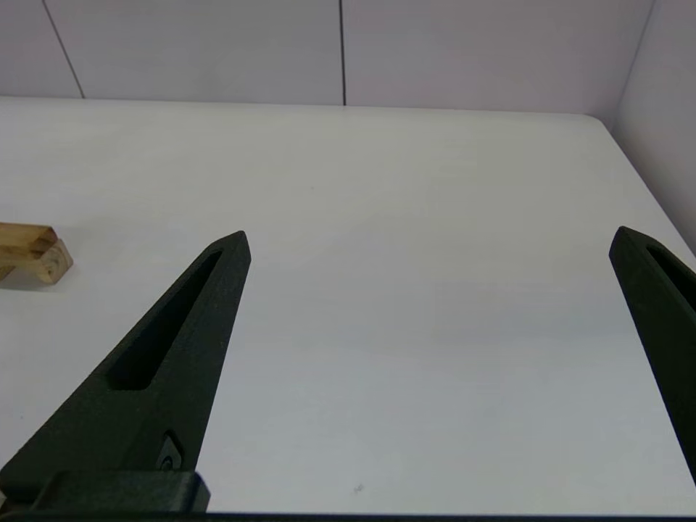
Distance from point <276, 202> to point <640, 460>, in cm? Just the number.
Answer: 36.9
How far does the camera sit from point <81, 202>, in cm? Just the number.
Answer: 49.3
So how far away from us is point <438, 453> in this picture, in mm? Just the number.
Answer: 259
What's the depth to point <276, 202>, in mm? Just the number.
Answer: 477
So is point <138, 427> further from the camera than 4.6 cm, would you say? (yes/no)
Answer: yes
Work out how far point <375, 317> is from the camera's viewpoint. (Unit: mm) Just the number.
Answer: 345
